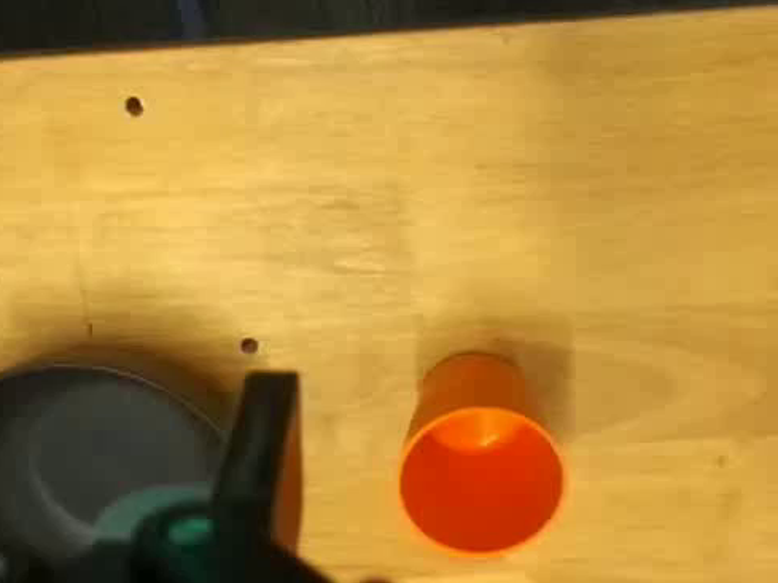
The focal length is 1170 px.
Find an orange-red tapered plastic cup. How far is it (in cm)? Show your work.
Pixel: (479, 485)
Edges: (431, 368), (512, 548)
Apparent span = sqrt((512 - 431)**2 + (548 - 368)**2) = 197 px
Actual span ~ 9.7 cm
Distance from the camera = focal length * actual span / apparent span = 1170 * 9.7 / 197 = 57.6 cm
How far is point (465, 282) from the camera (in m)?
0.587
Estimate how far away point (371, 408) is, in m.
0.616
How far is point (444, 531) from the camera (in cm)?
57.8
